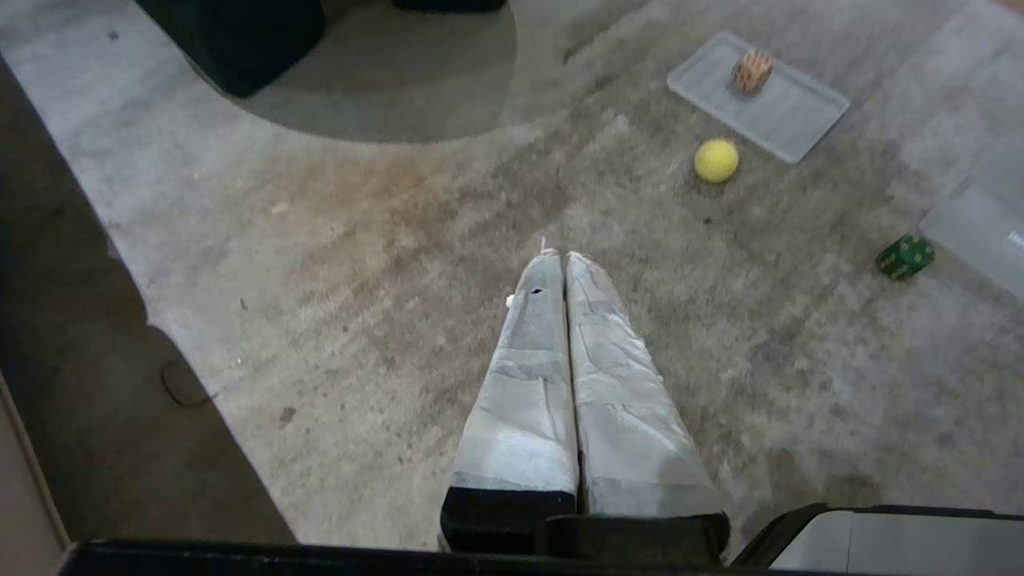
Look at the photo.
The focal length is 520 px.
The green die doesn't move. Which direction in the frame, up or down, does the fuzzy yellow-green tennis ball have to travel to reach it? down
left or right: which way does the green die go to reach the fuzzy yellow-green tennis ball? left
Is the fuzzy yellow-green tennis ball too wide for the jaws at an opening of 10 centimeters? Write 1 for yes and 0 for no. 0
